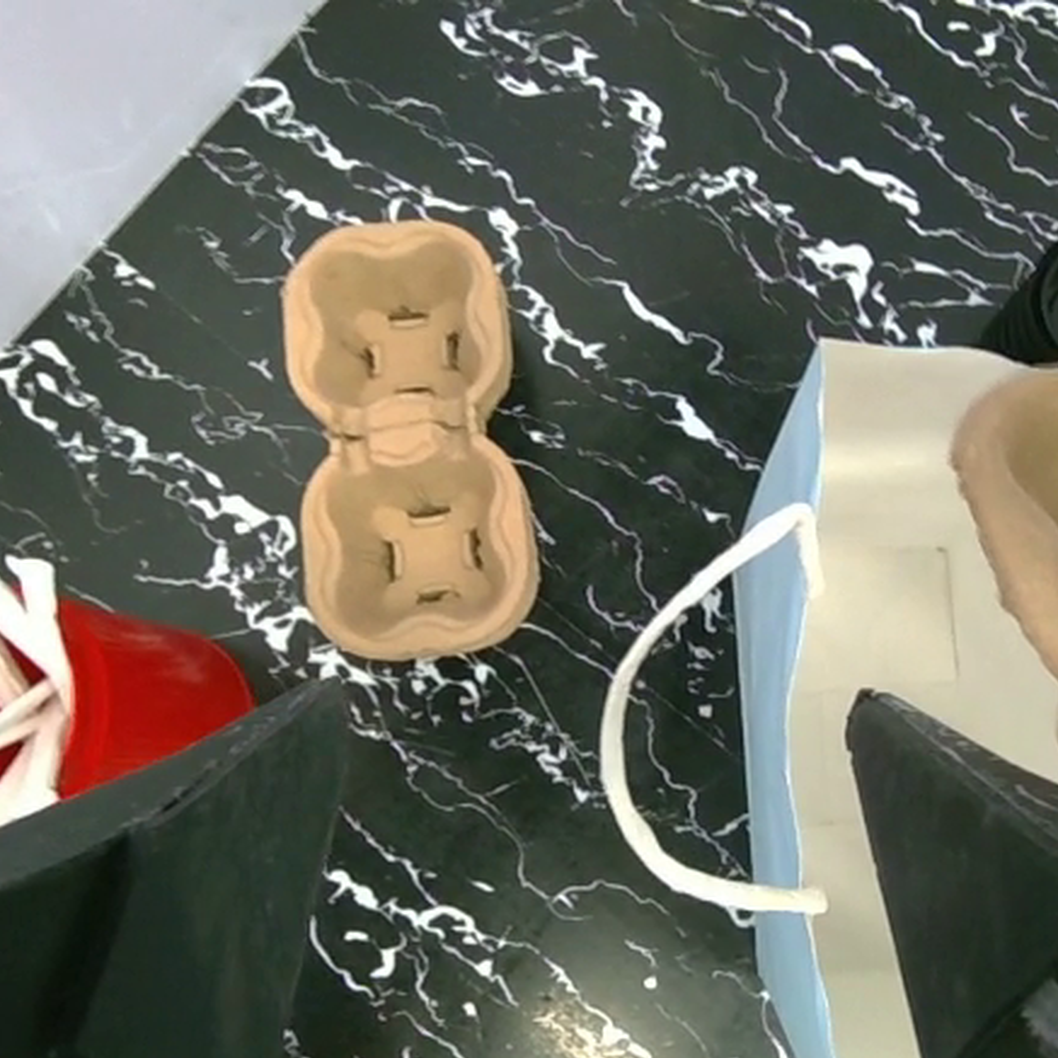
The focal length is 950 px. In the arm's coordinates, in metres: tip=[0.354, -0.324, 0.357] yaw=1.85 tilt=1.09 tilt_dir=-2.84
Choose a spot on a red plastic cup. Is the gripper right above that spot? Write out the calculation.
Red plastic cup: pixel (158, 688)
Going straight down, the gripper lands at: (641, 773)
Error right in the picture ≈ -0.209 m
Error up in the picture ≈ 0.032 m
Picture right, in the arm's axes = (cos(yaw), sin(yaw)) = (cos(1.85), sin(1.85)) = (-0.276, 0.961)
Picture up, in the arm's axes = (-sin(yaw), cos(yaw)) = (-0.961, -0.276)
Move = error right · picture right + error up · picture up = -0.209 · (-0.276, 0.961) + 0.032 · (-0.961, -0.276) = (0.027, -0.210) m
Target = tip + move = (0.354, -0.324) + (0.027, -0.210) = (0.381, -0.534) m
Length of the move = √(0.027² + (-0.210)²) = 0.212 m
Lined up (within 0.02 m)? 0.212 ≥ 0.02, so no
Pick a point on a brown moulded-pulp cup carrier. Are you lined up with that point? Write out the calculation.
Brown moulded-pulp cup carrier: pixel (415, 514)
Going straight down, the gripper lands at: (641, 773)
Error right in the picture ≈ -0.116 m
Error up in the picture ≈ 0.129 m
Picture right, in the arm's axes = (cos(yaw), sin(yaw)) = (cos(1.85), sin(1.85)) = (-0.276, 0.961)
Picture up, in the arm's axes = (-sin(yaw), cos(yaw)) = (-0.961, -0.276)
Move = error right · picture right + error up · picture up = -0.116 · (-0.276, 0.961) + 0.129 · (-0.961, -0.276) = (-0.092, -0.147) m
Target = tip + move = (0.354, -0.324) + (-0.092, -0.147) = (0.262, -0.471) m
Length of the move = √((-0.092)² + (-0.147)²) = 0.173 m
Lined up (within 0.02 m)? 0.173 ≥ 0.02, so no
